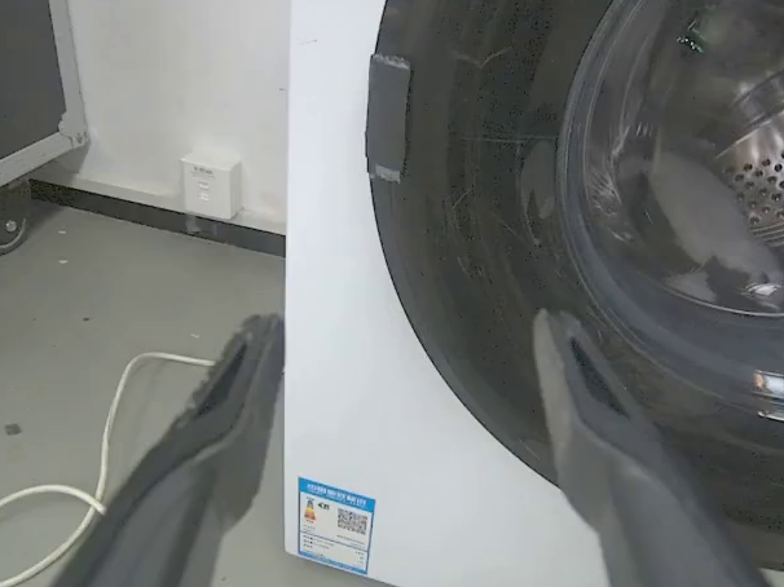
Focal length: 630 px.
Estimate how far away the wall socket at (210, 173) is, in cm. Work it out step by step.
Real size ~ 11.6 cm
Endpoints: (210, 148), (212, 217)
Apparent size = sqrt((212 - 210)**2 + (217 - 148)**2) = 69 px
Distance from the camera = focal length * real size / apparent size = 630 * 11.6 / 69 = 105.9 cm
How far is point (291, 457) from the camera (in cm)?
52.0
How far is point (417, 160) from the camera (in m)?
0.328
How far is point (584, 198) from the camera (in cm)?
36.0
